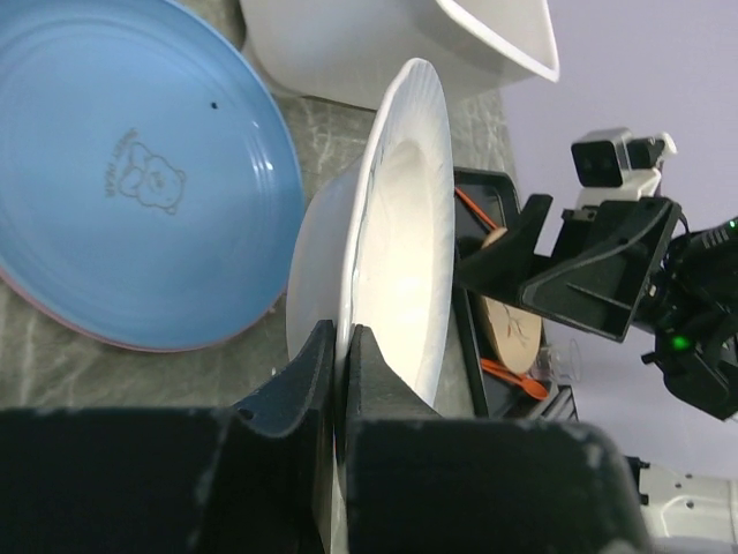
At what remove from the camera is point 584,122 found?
0.754 m

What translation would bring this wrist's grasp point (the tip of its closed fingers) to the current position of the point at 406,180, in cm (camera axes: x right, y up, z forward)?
(2.6, 6.8, 8.0)

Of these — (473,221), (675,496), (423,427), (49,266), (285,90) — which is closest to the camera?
(423,427)

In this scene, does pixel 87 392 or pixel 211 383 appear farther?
pixel 211 383

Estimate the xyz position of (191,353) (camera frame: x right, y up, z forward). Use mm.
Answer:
(-109, -46, 279)

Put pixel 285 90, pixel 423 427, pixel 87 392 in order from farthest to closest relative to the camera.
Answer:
pixel 285 90 > pixel 87 392 > pixel 423 427

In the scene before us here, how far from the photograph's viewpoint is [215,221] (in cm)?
29.0

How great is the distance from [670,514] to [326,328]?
53.9 cm

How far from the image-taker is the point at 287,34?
29.1cm

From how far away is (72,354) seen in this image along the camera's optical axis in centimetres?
22.8

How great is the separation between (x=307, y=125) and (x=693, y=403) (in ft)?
1.331

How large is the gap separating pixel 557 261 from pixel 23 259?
351 mm

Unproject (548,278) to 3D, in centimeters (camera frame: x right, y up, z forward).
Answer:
(11.4, 0.1, 28.3)

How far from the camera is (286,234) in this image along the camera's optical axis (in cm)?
31.9

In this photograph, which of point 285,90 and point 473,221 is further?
point 473,221

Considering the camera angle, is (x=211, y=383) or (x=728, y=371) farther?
(x=728, y=371)

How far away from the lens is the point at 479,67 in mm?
342

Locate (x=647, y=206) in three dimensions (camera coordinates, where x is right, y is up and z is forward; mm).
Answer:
(188, 50, 300)

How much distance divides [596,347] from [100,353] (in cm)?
79.4

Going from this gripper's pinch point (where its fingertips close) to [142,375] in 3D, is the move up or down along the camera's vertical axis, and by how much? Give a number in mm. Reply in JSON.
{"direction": "down", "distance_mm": 36}

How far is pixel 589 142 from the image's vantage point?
0.356 metres

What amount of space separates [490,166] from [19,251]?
0.636 meters

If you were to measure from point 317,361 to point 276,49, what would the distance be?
0.268m

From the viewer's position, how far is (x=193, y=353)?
27.9 centimetres

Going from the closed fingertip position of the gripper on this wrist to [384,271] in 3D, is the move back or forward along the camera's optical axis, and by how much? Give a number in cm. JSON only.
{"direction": "forward", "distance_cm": 8.8}

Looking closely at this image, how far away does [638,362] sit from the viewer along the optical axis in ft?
2.511

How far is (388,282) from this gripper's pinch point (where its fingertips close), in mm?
96
